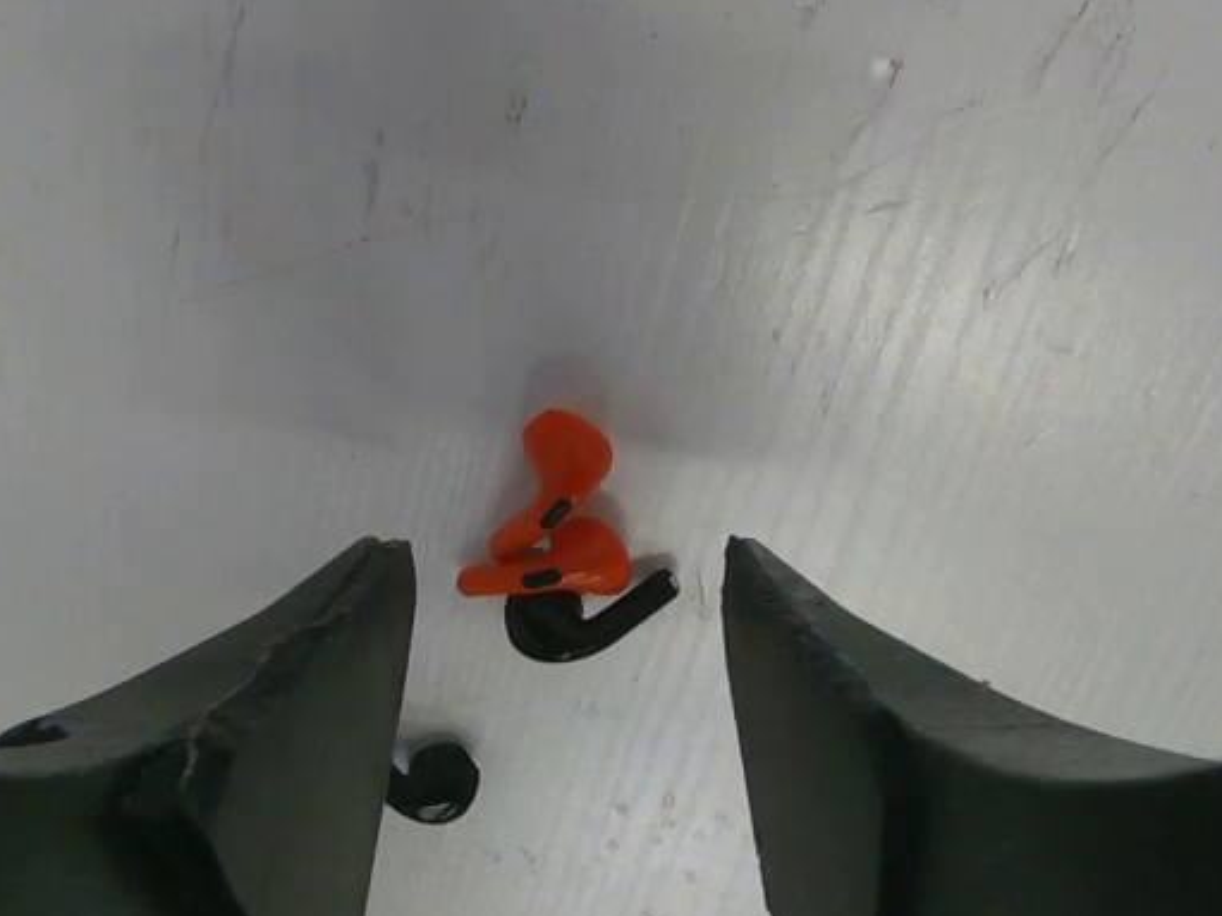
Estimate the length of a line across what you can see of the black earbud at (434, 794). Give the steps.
Physical size ≈ 1.6 cm
Edges: (434, 744), (434, 823)
Apparent size = 823 − 744 = 79 px
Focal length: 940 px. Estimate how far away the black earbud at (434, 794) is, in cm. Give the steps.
Distance from the camera = focal length × physical size / apparent size = 940 × 1.6 / 79 = 19.0 cm
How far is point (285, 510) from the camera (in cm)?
17.8
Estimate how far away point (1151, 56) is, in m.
0.14
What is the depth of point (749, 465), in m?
0.17
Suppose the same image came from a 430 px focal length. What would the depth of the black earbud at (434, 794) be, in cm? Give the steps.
Distance from the camera = focal length × physical size / apparent size = 430 × 1.6 / 79 = 8.7 cm
